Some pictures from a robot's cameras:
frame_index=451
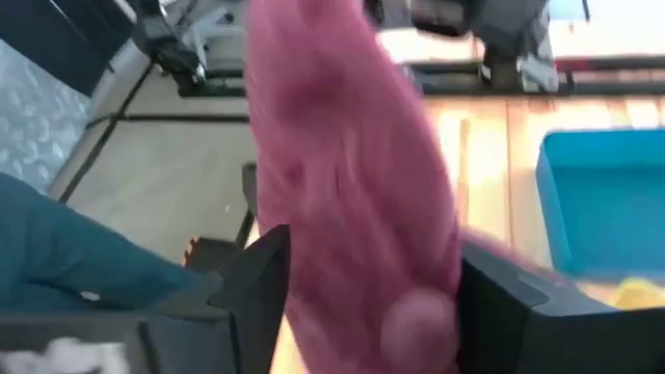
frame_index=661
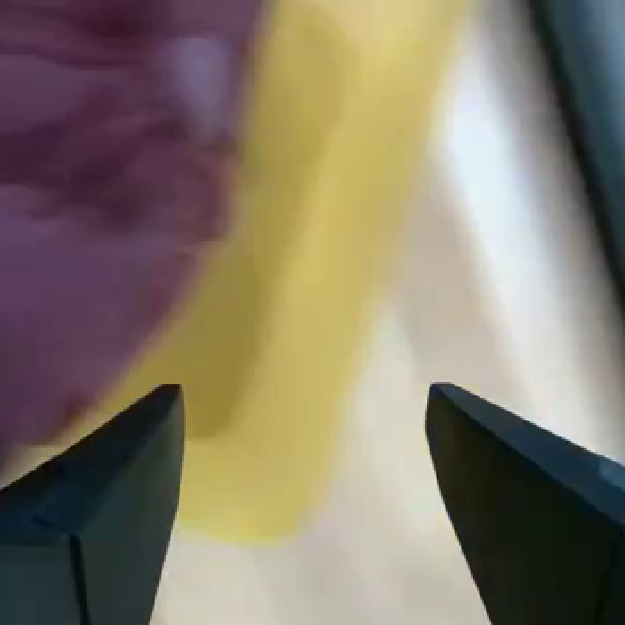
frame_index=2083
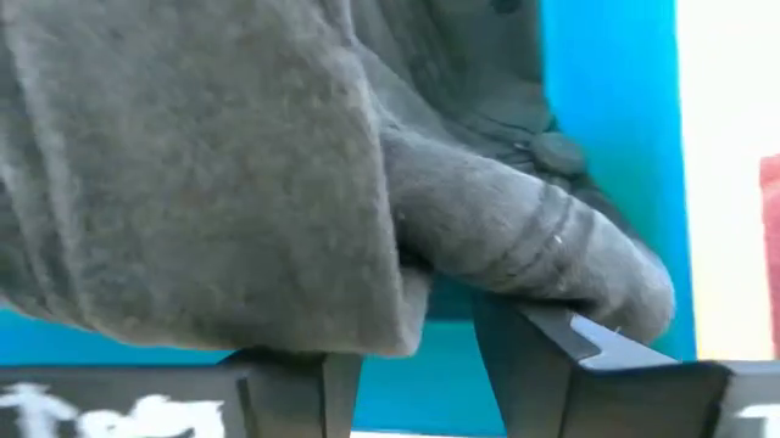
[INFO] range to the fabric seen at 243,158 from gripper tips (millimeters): 64
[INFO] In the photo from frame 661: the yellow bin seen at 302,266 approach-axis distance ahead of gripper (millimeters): 116
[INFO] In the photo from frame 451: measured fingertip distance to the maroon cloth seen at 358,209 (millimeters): 26
